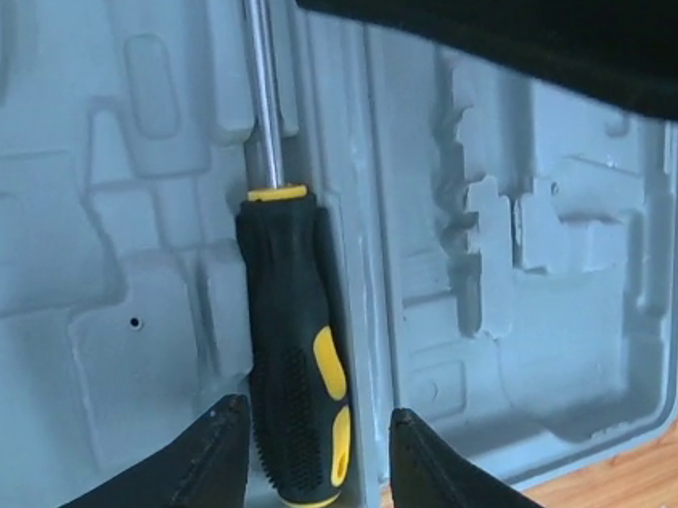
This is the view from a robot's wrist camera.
If the tool case at pixel (26, 119) slid sideways at a constant speed, which way, left or right, would get it out of the photo sooner?

Left

Sorting the image centre and the tool case at pixel (26, 119) by x descending, which comes first, the centre or the object?

The centre

